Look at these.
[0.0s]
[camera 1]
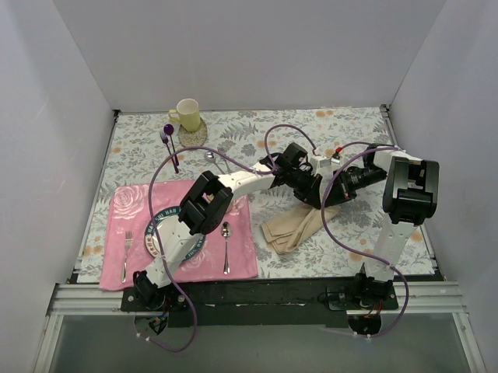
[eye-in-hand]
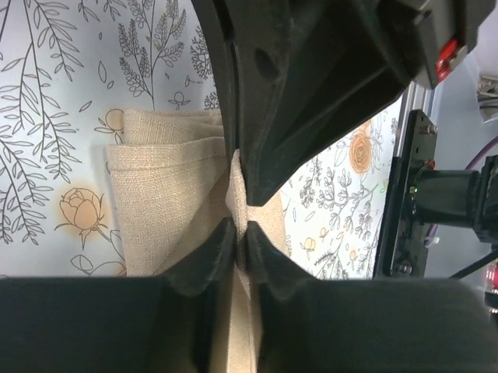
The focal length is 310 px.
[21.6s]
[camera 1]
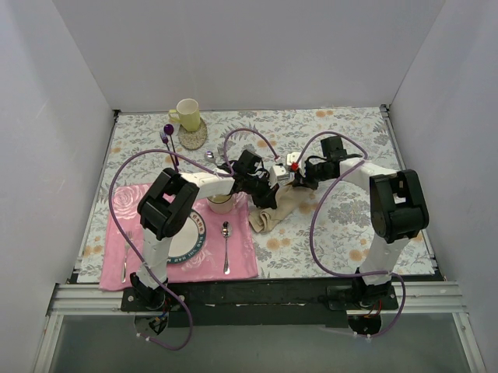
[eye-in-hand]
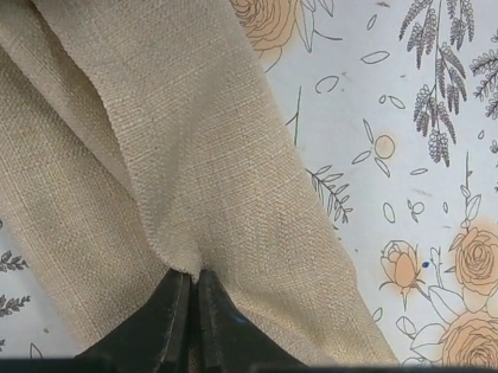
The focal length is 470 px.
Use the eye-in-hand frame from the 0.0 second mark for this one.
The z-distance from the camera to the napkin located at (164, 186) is 14 centimeters.
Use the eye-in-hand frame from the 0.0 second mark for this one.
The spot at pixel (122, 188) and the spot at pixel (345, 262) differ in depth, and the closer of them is the spot at pixel (122, 188).
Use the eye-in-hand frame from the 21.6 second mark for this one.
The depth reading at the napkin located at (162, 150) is 13 centimeters.
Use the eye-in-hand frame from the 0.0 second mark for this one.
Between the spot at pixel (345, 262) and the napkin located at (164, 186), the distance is 20 centimeters.
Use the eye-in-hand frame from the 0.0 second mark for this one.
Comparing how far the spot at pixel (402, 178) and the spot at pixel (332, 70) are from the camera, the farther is the spot at pixel (402, 178).
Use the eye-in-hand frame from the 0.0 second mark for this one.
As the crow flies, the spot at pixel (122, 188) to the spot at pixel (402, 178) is 30 centimeters.
